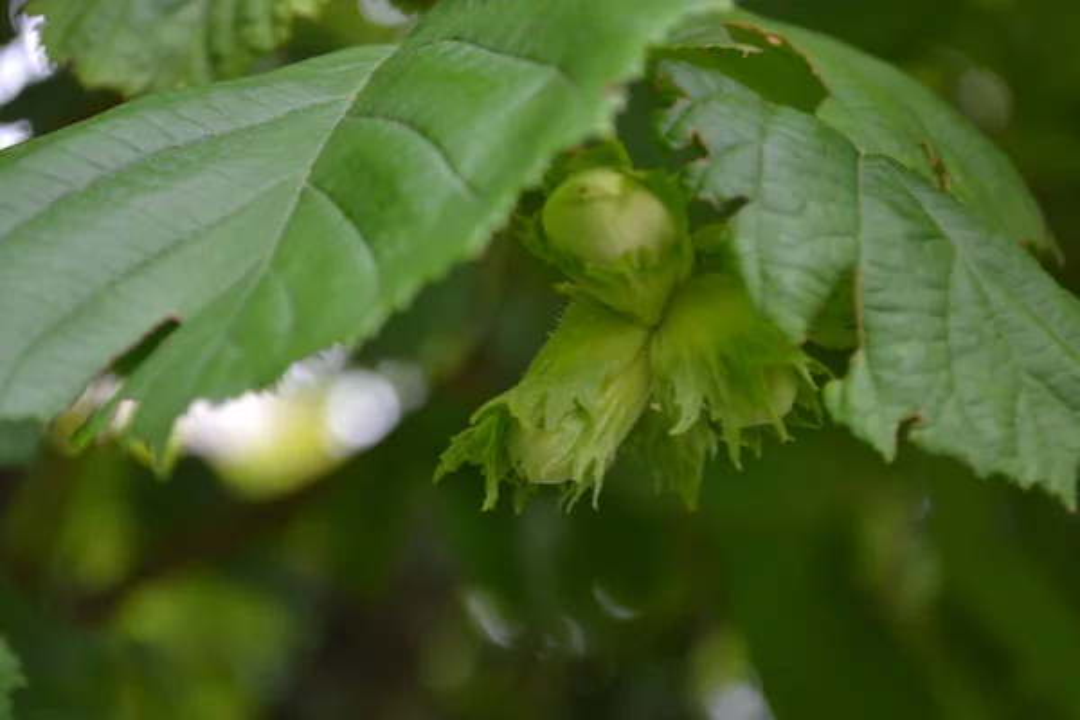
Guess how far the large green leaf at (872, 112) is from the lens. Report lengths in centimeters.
It's 27 cm away.
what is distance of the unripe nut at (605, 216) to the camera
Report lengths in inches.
Somewhere near 9 in.
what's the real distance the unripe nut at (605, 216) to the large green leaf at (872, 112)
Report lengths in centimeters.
Roughly 4 cm.
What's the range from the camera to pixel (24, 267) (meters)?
It's roughly 0.23 m from the lens.
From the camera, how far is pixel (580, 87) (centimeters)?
Maybe 22 cm.
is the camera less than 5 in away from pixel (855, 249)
No.
